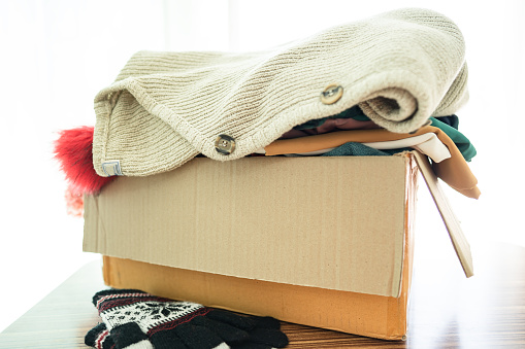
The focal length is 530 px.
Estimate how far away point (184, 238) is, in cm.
71.1
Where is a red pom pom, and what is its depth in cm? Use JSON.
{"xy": [78, 160], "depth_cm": 75.6}
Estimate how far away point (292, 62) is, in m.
0.620
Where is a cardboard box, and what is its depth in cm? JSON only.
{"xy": [269, 237], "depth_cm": 64.3}
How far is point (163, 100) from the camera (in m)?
0.708
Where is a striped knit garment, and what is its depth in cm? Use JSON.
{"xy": [279, 92], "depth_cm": 60.5}
